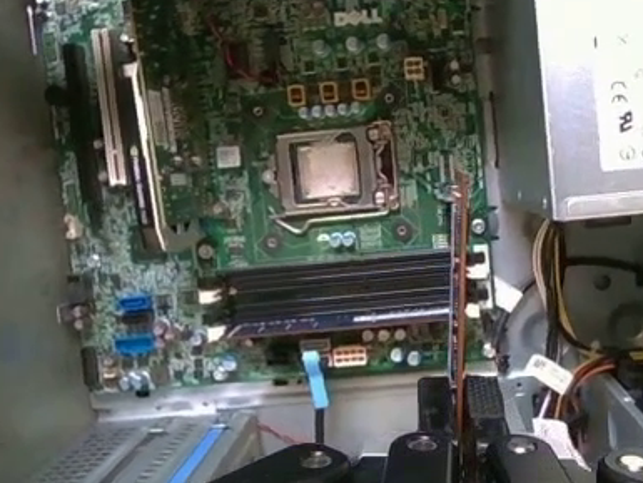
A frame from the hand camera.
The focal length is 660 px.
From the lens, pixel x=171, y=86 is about 34.3 cm away.
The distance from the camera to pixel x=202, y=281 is 37.8 cm.
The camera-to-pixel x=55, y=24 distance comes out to 39.1 cm.
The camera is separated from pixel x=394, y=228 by 37.6 cm.
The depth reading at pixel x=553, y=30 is 21.8 cm.
